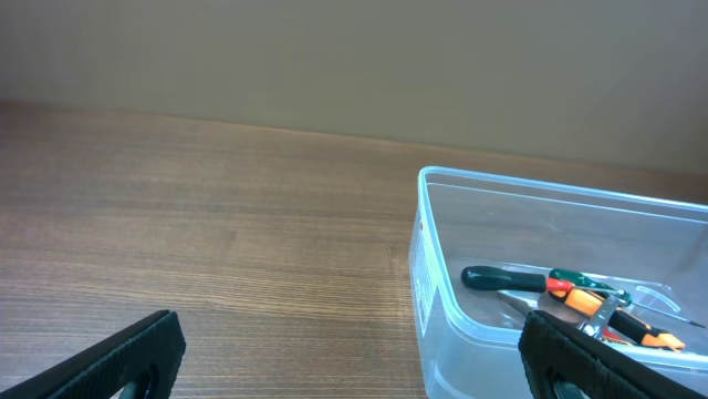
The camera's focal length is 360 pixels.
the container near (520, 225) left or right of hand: right
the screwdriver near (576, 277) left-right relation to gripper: right
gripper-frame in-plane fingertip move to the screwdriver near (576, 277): right 22 cm; down 15 cm
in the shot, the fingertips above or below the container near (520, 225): below
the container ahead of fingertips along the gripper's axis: 24 cm
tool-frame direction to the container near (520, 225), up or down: down
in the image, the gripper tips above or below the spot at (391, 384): above
